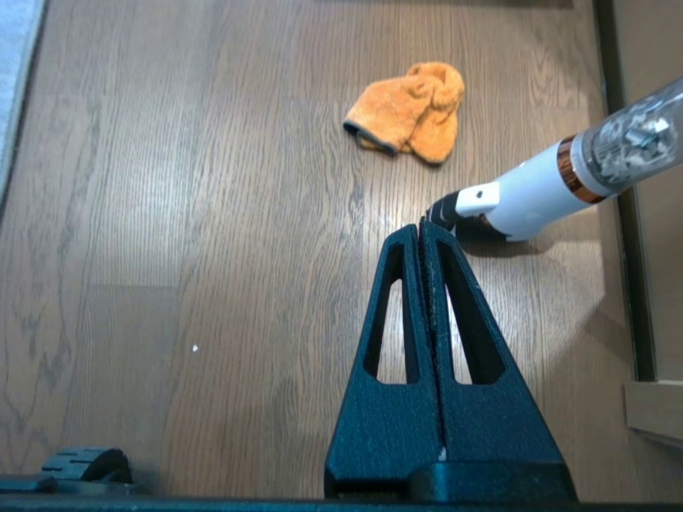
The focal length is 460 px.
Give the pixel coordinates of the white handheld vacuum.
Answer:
(537, 195)

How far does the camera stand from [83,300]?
663 mm

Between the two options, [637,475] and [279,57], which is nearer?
[637,475]

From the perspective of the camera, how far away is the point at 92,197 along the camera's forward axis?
2.296 feet

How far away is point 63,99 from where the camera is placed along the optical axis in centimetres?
74.2

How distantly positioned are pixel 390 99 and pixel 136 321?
0.482m

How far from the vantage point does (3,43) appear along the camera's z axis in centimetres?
76.1

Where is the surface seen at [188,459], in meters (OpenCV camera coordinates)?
(-0.197, 0.263, 0.603)

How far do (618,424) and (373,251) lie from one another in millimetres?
408

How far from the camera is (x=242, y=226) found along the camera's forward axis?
2.215 ft

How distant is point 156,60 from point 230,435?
585 millimetres

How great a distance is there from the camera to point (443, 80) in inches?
27.31

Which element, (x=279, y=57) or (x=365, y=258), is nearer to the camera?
(x=365, y=258)

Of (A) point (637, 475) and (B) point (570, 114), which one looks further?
(B) point (570, 114)

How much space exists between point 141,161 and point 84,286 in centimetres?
19.8

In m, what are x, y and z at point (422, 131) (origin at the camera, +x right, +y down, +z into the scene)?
(0.120, -0.187, 0.673)

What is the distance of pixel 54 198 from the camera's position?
70.3cm

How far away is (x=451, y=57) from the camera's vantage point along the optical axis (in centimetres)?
72.8
